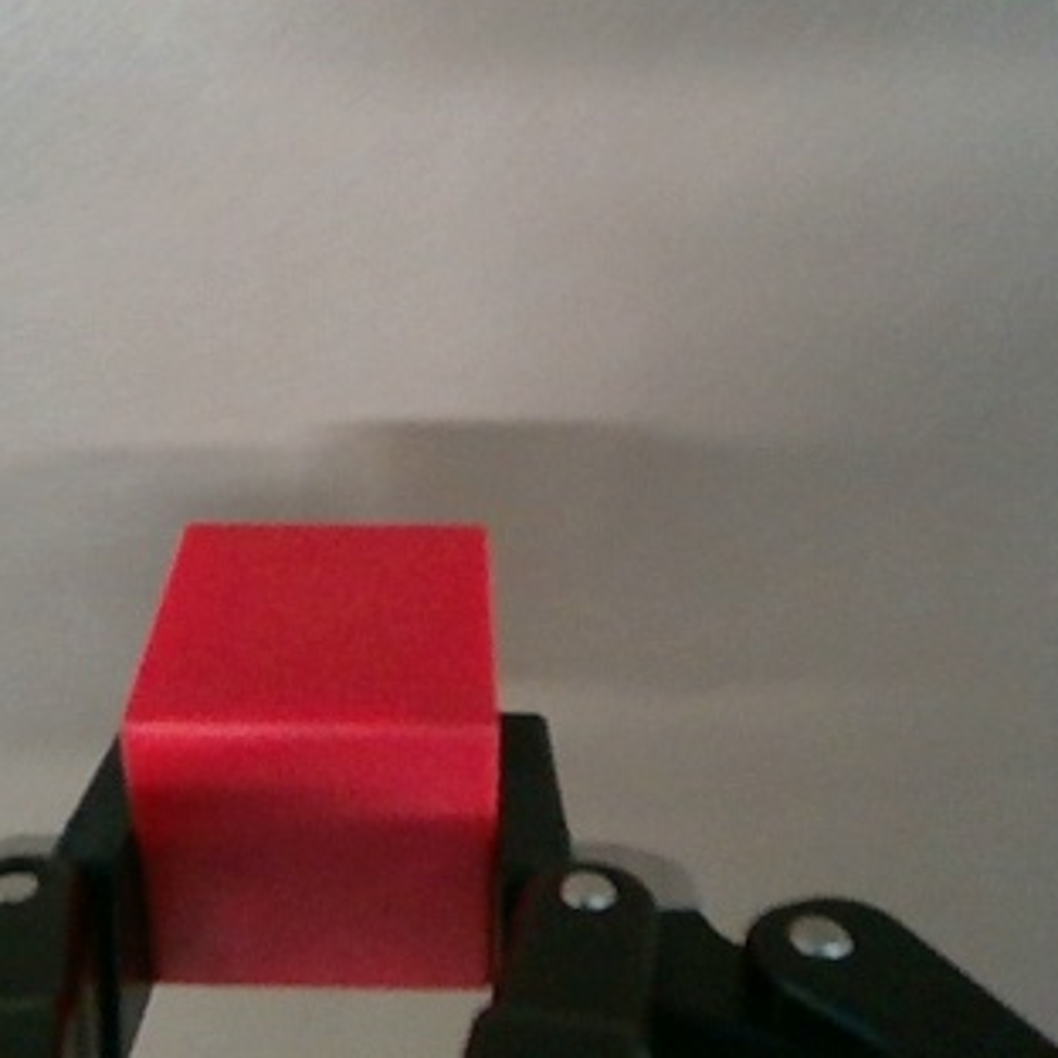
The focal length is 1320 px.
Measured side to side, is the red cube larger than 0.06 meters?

No

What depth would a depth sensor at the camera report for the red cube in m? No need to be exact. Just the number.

0.12

